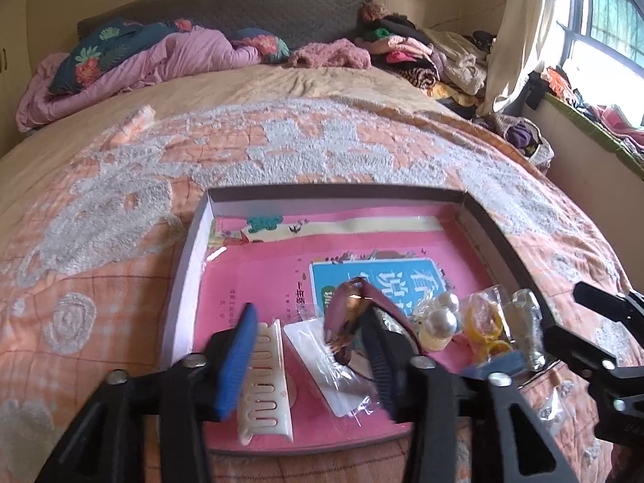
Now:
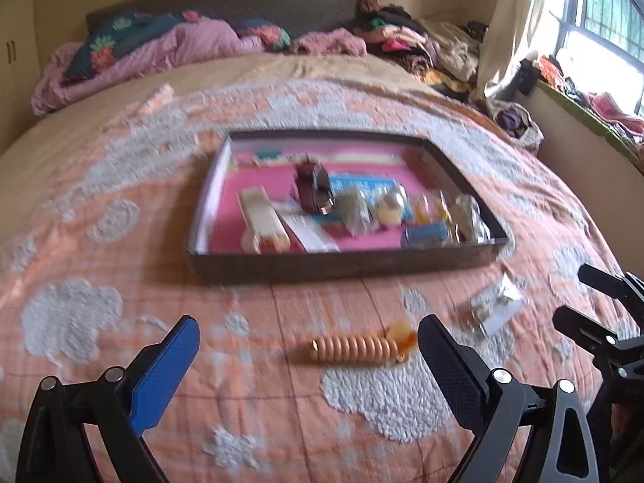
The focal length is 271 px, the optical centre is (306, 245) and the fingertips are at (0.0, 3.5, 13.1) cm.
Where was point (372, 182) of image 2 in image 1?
[406, 268]
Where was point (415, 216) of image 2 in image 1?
[465, 329]
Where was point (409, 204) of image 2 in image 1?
[458, 312]
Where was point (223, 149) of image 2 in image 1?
[202, 216]
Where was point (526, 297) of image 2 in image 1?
[568, 407]
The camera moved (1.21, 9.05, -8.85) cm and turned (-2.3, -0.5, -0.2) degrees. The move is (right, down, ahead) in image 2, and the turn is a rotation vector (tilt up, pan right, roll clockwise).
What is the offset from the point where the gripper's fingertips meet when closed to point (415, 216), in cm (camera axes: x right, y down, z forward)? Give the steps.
Match in image 1: (465, 329)
Lens distortion: too large to triangulate
Estimated depth ≈ 27.0 cm
Right of the camera ≈ 11.6 cm
Down from the camera ≈ -3.0 cm
From the fingertips = (right, down, depth) - fingertips = (11.6, -3.0, 27.0) - (0.0, 3.5, 13.1) = (11.6, -6.5, 13.9) cm
If I closed now, would that point be between the fingertips? no
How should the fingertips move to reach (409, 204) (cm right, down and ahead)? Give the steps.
Match in image 1: (458, 312)
Lens distortion: too large to triangulate
Estimated depth ≈ 28.8 cm
Right of the camera ≈ 11.6 cm
Down from the camera ≈ -4.6 cm
From the fingertips = (right, down, depth) - fingertips = (11.6, -4.6, 28.8) - (0.0, 3.5, 13.1) = (11.6, -8.1, 15.7) cm
If I closed now, would that point be between the fingertips? no
